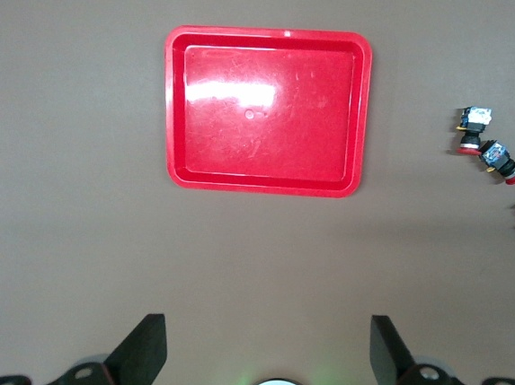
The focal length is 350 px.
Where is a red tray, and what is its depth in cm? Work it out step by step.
Position in the image: (266, 104)
Opposite edges: (166, 105), (365, 116)
Size in pixels = sqrt((365 - 166)^2 + (116 - 105)^2) = 199 px
Actual size: about 33.0 cm
Distance from the camera = focal length * actual size / size in pixels = 350 * 33.0 / 199 = 58.0 cm
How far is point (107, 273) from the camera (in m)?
0.687
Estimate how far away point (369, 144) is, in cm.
60.6
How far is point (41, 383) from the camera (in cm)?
75.6
